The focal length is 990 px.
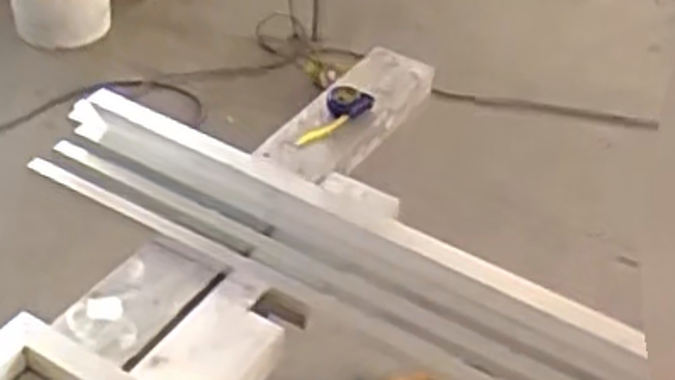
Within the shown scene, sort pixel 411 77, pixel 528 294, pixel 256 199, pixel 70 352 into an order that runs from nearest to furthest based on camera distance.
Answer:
pixel 70 352
pixel 528 294
pixel 256 199
pixel 411 77

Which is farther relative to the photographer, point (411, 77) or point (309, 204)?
point (411, 77)

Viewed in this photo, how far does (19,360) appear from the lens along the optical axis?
1216mm

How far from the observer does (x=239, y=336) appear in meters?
1.31

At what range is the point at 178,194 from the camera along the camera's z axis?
1470 mm

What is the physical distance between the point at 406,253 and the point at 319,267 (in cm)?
12.3

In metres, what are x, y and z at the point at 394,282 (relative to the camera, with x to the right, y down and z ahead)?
(0.075, 0.123, 1.331)

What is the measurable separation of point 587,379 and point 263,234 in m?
0.48

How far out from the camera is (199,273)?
1.38m

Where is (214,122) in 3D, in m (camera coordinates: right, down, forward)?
(-0.314, -0.171, 2.521)

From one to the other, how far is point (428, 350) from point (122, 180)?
53.5 centimetres

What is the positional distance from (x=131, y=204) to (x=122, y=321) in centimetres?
21.1

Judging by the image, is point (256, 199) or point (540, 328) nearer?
point (540, 328)

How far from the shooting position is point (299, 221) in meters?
1.44

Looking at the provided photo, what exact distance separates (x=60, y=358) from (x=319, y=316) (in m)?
0.35

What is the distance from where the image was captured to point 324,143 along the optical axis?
1.61 m

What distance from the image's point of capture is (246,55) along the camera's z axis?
9.096 ft

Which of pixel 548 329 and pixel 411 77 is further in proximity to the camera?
pixel 411 77

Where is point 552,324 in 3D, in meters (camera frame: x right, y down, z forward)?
(0.279, 0.176, 1.315)

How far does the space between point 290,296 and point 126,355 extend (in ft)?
0.76

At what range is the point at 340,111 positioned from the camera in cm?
168.0

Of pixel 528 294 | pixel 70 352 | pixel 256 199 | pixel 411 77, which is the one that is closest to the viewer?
pixel 70 352

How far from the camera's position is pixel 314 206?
4.737 ft
